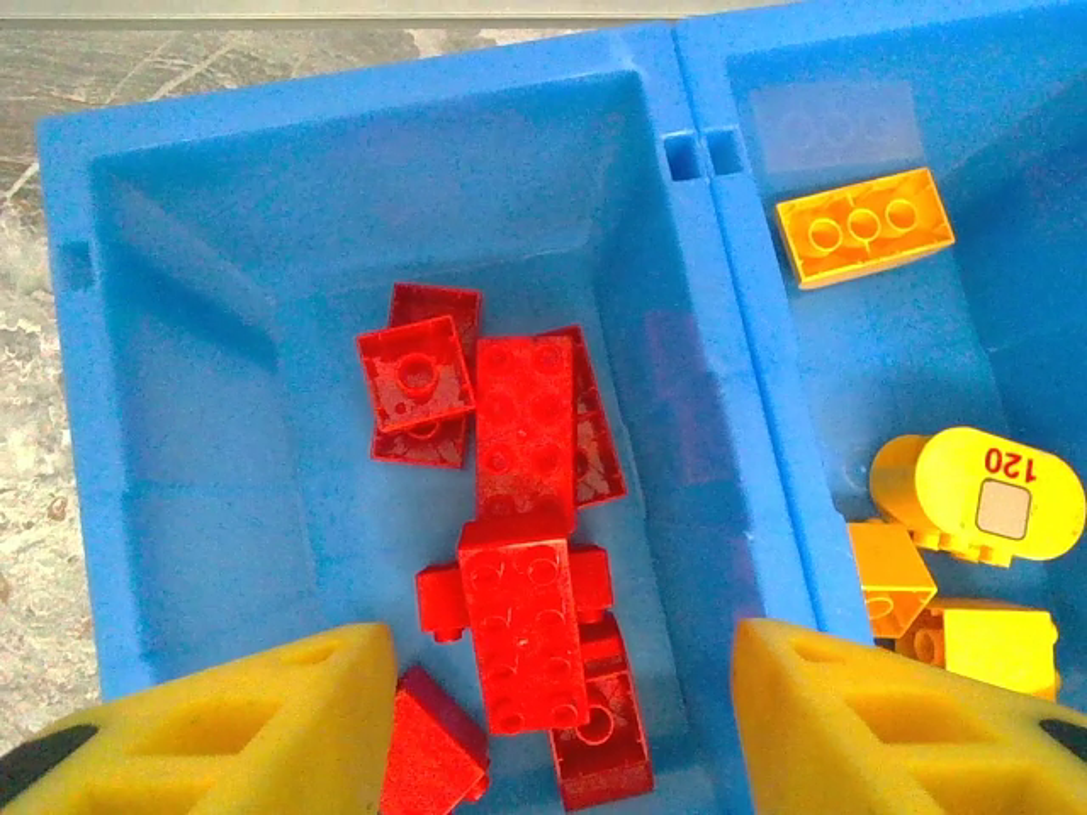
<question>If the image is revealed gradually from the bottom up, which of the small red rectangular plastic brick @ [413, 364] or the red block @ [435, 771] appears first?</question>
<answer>The red block.</answer>
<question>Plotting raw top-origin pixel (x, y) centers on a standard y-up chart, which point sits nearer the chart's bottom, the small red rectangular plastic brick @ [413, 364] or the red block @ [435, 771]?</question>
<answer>The small red rectangular plastic brick.</answer>
